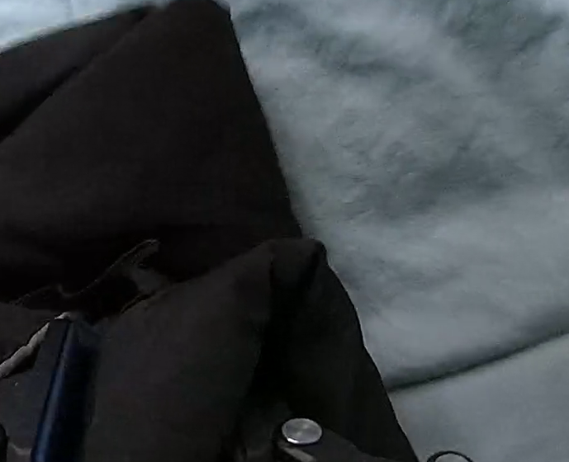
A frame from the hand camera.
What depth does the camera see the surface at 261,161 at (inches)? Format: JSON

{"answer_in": 5.8}

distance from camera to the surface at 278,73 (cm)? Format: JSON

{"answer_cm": 15.6}

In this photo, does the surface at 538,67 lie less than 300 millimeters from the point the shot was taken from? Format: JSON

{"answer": true}

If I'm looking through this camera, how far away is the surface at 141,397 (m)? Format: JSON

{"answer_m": 0.081}

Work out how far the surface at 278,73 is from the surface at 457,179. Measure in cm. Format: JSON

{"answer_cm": 6.4}

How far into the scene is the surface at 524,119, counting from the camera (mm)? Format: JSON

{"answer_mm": 143}

